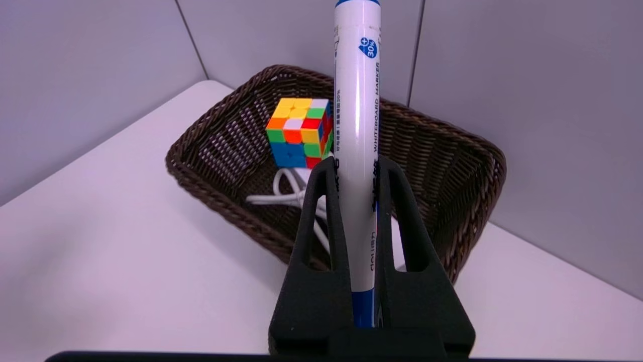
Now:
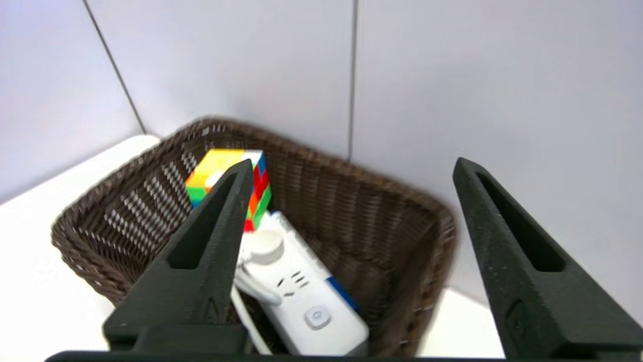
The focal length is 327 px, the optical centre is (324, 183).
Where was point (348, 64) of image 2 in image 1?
[415, 15]
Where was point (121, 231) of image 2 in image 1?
[211, 166]
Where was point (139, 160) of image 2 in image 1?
[222, 105]
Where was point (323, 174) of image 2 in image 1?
[383, 116]
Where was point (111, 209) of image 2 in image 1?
[203, 147]
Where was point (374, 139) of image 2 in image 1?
[433, 86]
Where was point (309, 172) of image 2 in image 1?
hidden
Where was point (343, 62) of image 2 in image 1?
[410, 13]
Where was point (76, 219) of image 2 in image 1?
[181, 154]
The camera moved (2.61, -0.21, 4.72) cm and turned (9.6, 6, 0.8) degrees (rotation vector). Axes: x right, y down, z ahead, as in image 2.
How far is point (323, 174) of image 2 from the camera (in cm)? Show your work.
Same point in image 1: (383, 116)
Lens distortion: small
With the camera's turn undone = (383, 116) rotated by (-9.6, -6, -0.8) degrees = (347, 172)
Shift in x = 347 - 323 = 24 px
Pixels from centre = 347 - 324 = 23 px
Depth = (focal length × move right - pixels from centre × move ahead) / shift = (327 × 2.61 - 23 × 4.72) / 24 = (853.47 - 108.56) / 24 = 744.91 / 24 = 31.0 cm
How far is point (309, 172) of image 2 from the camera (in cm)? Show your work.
Same point in image 1: hidden, so can't triangulate
Depth by eye ≈ 32.2 cm
